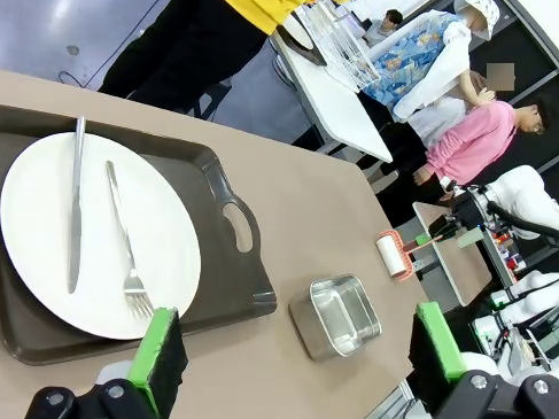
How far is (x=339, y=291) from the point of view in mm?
716

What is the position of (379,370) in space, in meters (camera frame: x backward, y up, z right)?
(-0.751, -0.312, 0.191)

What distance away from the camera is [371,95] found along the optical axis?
213.2cm

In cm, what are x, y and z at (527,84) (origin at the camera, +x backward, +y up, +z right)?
(-346.7, 122.3, 243.1)

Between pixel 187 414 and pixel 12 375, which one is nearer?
pixel 12 375

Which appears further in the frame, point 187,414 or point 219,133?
point 219,133

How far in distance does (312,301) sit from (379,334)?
0.182 metres

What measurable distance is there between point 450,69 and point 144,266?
1866 millimetres

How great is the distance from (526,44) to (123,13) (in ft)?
11.969

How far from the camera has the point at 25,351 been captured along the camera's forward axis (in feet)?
1.023

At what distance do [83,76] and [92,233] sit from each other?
1.646 m

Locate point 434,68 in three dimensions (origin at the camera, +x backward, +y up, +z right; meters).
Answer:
(-1.876, 0.694, 0.761)

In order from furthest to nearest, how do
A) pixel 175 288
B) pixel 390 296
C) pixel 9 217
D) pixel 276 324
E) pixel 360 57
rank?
pixel 360 57
pixel 390 296
pixel 276 324
pixel 175 288
pixel 9 217

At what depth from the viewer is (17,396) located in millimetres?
287

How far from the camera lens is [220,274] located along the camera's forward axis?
57.1 cm

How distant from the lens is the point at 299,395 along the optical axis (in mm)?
555

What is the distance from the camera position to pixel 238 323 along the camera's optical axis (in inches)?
21.52

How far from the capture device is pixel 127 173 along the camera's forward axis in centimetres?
51.1

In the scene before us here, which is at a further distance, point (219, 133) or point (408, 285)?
point (408, 285)

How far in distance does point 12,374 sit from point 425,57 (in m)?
2.143

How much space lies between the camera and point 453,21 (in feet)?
5.962

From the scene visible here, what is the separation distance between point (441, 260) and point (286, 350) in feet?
5.209

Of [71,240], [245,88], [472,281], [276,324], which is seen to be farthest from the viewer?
[245,88]
